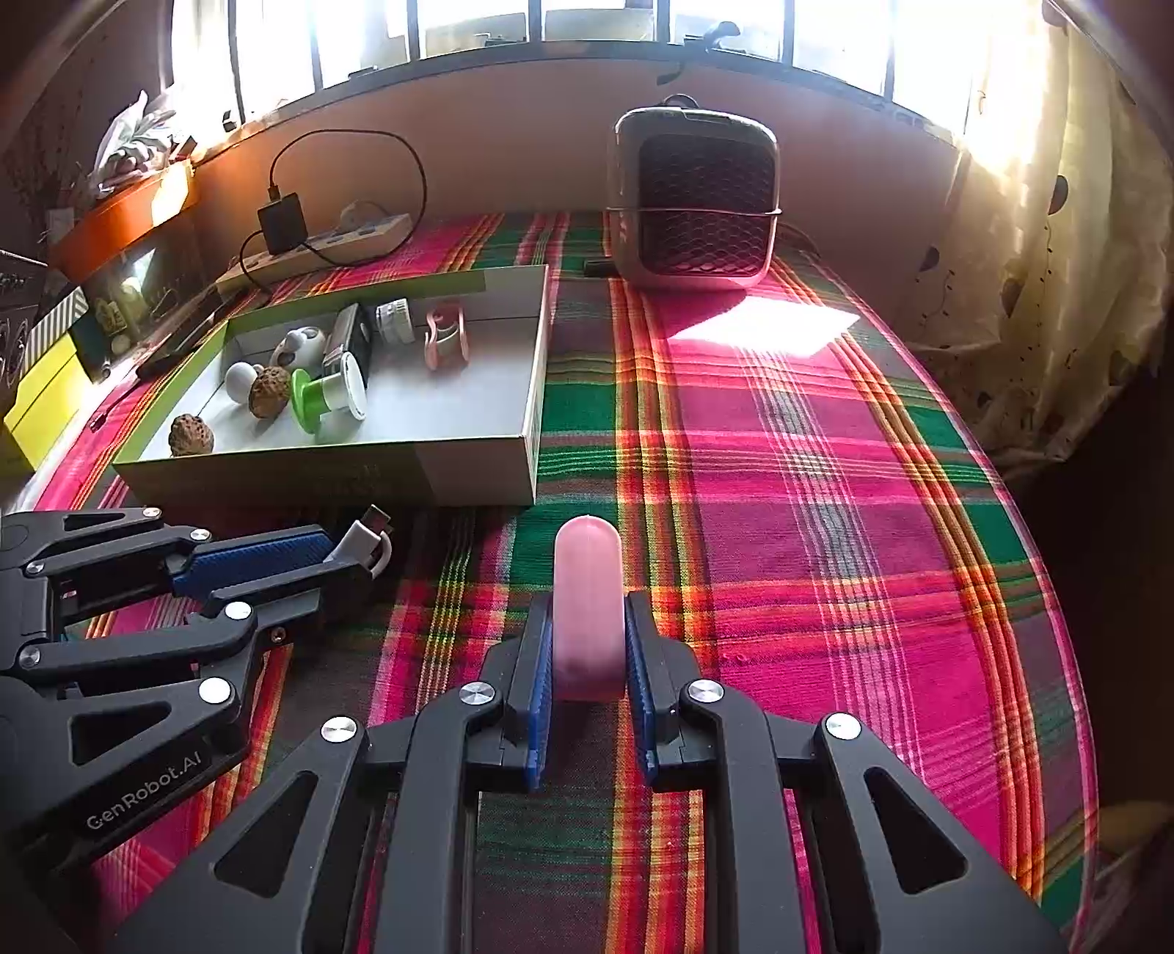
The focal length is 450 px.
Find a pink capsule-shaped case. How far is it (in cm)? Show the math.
Pixel: (587, 602)
Endpoints: (552, 609), (624, 609)
Size in pixels = 624 - 552 = 72 px
Real size: about 1.7 cm
Distance from the camera = focal length * real size / size in pixels = 450 * 1.7 / 72 = 10.6 cm
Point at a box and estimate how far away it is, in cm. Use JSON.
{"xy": [470, 469], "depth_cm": 15.1}
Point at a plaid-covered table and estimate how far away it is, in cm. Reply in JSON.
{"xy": [807, 514], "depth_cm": 16.3}
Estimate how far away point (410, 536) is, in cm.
15.8
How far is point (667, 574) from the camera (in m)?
0.148
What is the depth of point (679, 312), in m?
0.270
